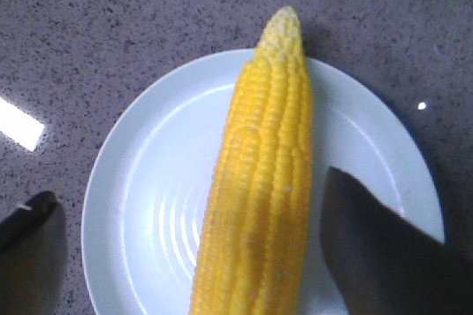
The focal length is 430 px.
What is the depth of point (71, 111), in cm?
29.8
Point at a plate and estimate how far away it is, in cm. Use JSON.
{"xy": [149, 181], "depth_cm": 25.8}
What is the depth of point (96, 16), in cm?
31.2
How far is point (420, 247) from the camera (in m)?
0.081
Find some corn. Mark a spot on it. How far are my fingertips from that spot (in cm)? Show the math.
Where the fingertips would meet: pixel (198, 219), depth ≈ 11.7 cm
Corn: pixel (247, 273), depth ≈ 18.1 cm
Forward = object depth − fingertip depth = 18.1 − 11.7 = 6.4 cm
Right of the fingertips ≈ 2.2 cm
Down from the fingertips ≈ 4.0 cm
Distance = √(forward² + right² + down²) = √(6.4² + 2.2² + 4.0²) = 7.9 cm
